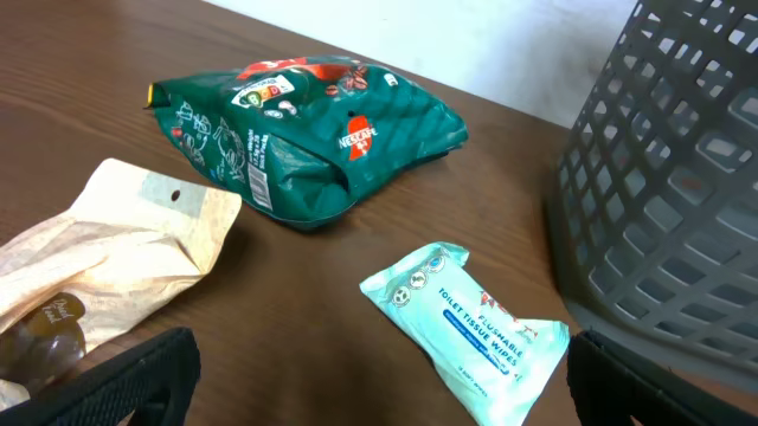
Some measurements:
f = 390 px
Is the green snack bag at (301,129) to the left or right of the light blue wipes packet in the image?
=> Left.
To reach the beige pouch, which vertical direction in the picture must the green snack bag at (301,129) travel?
=> Down.
In the picture, would the green snack bag at (301,129) be moved right or left to get to the beige pouch?
=> Left.
To get the beige pouch to the light blue wipes packet, which way does it have to go in the frame: down or up?
=> Down.
